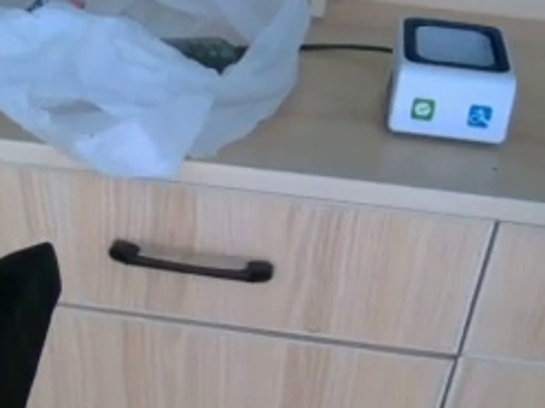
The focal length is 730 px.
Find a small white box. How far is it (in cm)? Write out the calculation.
Pixel: (455, 76)
Opposite edges: (394, 73), (514, 88)
Span in the image = √((514 − 394)² + (88 − 73)²) = 121 px
Real span ≈ 9.1 cm
Distance = focal length × real span ÷ span in the image = 730 × 9.1 ÷ 121 = 54.9 cm
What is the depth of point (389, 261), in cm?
54.6
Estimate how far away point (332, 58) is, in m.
0.71
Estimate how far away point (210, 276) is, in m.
0.55
